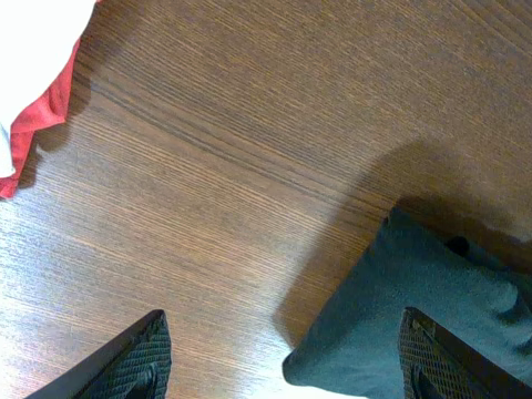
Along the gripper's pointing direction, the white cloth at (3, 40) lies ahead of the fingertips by 5 inches.
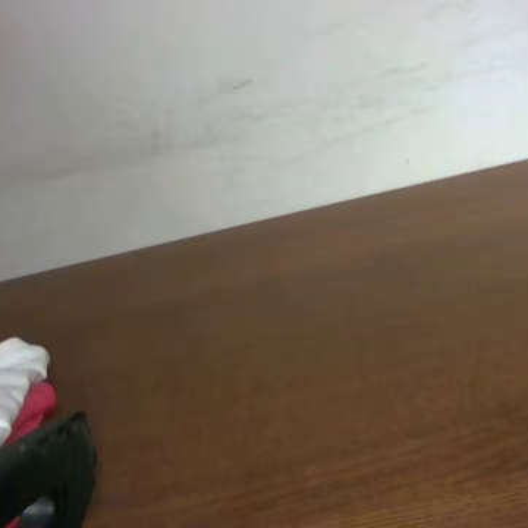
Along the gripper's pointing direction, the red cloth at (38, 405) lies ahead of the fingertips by 8 inches.
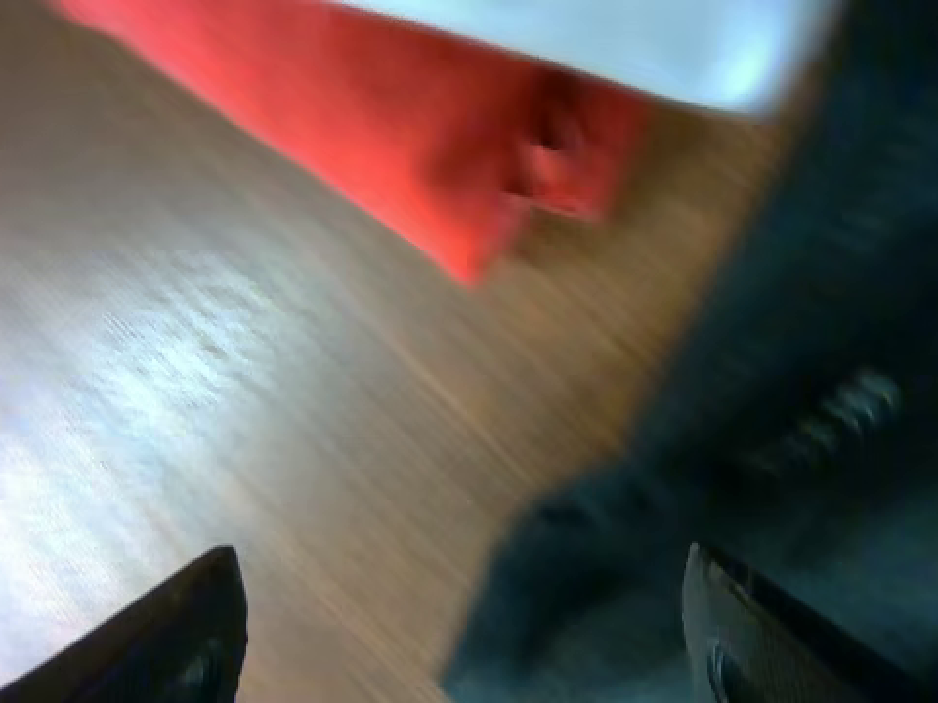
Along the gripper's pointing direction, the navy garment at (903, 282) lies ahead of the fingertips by 2 inches.
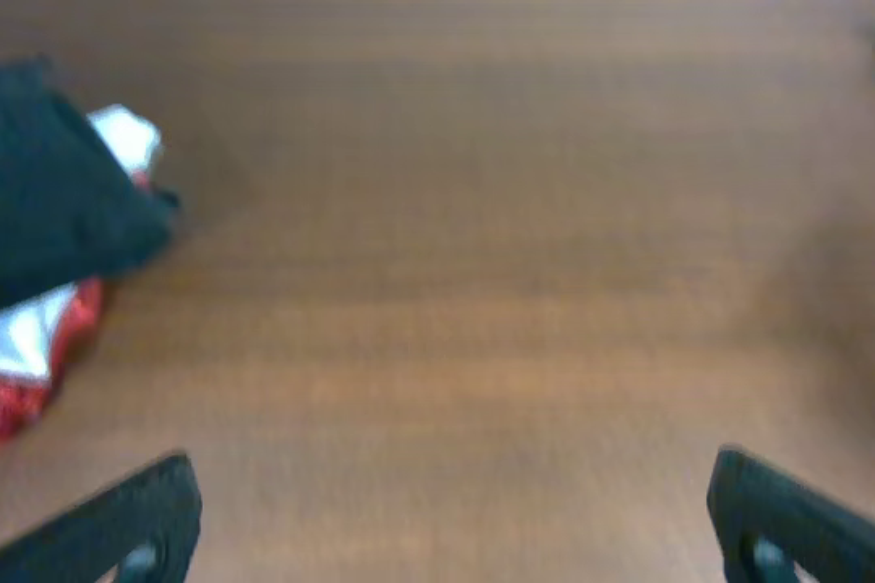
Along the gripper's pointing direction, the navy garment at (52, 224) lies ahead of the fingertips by 9 inches.
